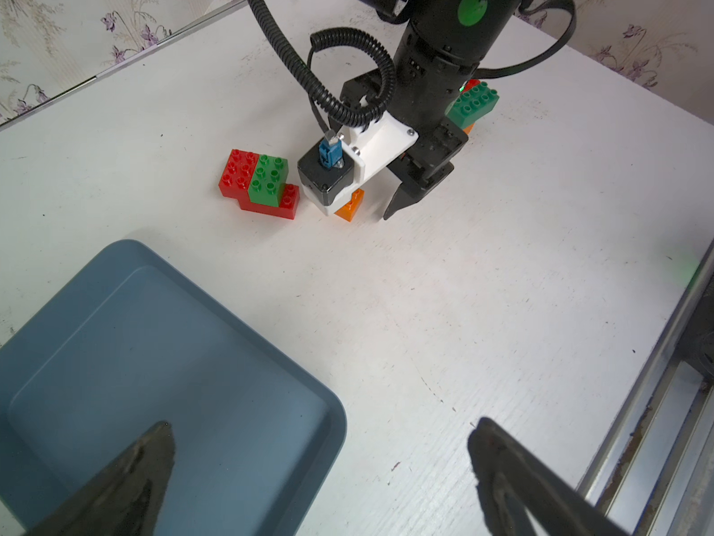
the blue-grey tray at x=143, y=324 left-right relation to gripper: left
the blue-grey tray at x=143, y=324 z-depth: 29.6 centimeters
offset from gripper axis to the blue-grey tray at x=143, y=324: 17.8 centimeters to the left / 9.6 centimeters down
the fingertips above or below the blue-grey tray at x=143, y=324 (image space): below
